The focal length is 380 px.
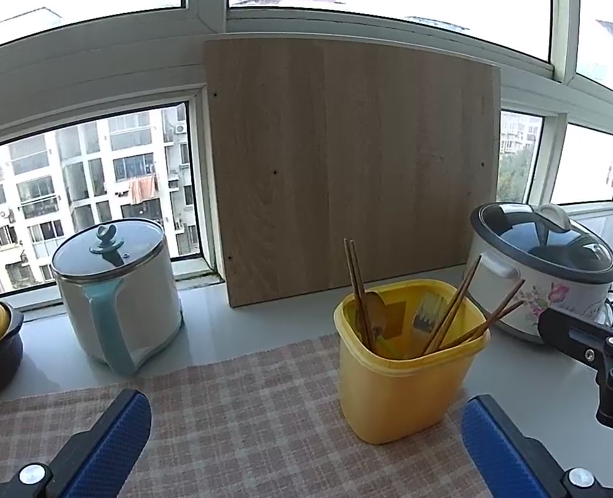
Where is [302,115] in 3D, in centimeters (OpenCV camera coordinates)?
(-0.5, -19.7, 53.6)

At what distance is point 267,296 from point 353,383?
0.930ft

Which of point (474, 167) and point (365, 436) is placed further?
point (474, 167)

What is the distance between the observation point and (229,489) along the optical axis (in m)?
0.315

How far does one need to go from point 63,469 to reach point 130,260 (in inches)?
15.51

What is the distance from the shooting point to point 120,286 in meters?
0.404

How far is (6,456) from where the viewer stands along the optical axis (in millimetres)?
298

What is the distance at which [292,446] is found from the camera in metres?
0.366

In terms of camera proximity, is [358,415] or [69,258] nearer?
[358,415]

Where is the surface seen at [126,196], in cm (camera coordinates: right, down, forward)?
(-30.9, -9.7, 59.9)

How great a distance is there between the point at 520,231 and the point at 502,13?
59.1cm

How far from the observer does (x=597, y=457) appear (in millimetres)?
315

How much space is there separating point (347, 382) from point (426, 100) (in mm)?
482

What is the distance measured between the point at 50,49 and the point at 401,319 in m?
0.600

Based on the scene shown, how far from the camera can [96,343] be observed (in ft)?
1.426

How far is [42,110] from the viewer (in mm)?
424

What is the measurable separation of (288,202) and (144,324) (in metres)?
0.273

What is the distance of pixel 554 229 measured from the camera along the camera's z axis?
507mm

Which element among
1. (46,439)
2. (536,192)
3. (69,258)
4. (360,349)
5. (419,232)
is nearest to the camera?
(360,349)

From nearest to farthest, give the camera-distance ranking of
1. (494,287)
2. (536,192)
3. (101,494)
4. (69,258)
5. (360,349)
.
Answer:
(101,494) → (360,349) → (69,258) → (494,287) → (536,192)

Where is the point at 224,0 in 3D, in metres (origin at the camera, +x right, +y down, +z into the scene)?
(-0.118, -0.373, 0.466)

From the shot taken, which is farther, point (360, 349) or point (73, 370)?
point (73, 370)

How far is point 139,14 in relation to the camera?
0.427m
